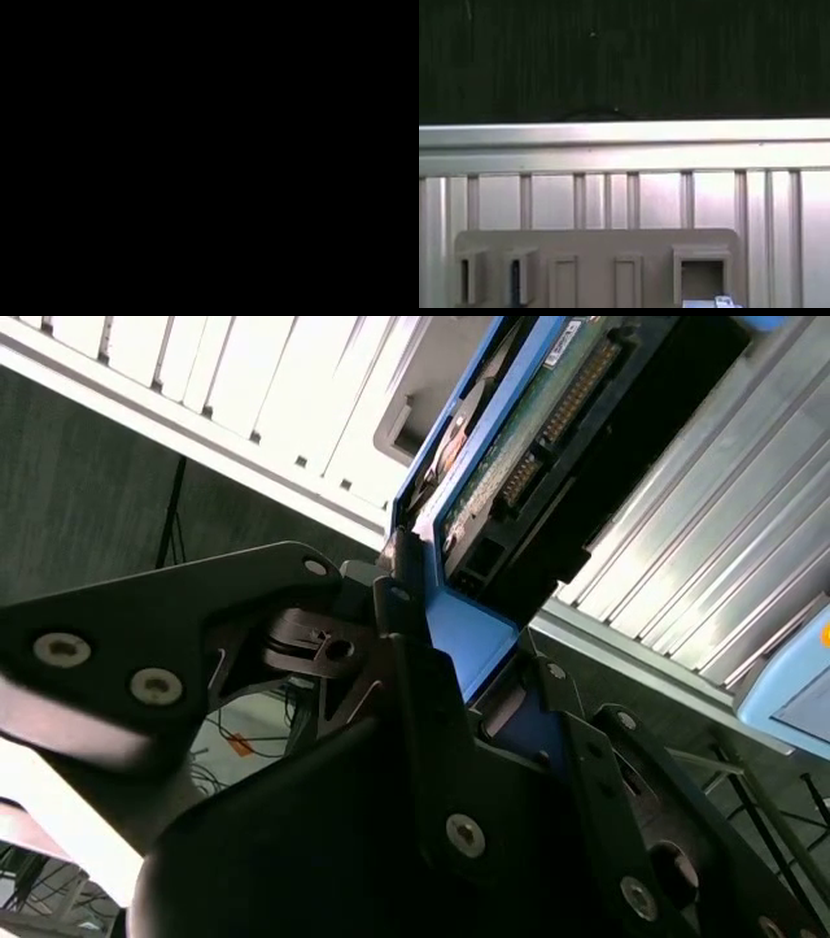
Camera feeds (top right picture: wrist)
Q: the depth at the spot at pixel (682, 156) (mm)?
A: 441 millimeters.
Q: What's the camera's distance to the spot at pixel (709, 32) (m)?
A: 1.275 meters.
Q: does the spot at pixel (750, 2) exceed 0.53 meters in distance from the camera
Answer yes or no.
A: Yes.
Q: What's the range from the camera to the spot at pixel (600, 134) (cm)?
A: 44.8 centimeters.
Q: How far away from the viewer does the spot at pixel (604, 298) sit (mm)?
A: 427 millimeters.
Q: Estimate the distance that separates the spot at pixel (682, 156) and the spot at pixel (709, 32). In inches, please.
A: 34.8 inches.
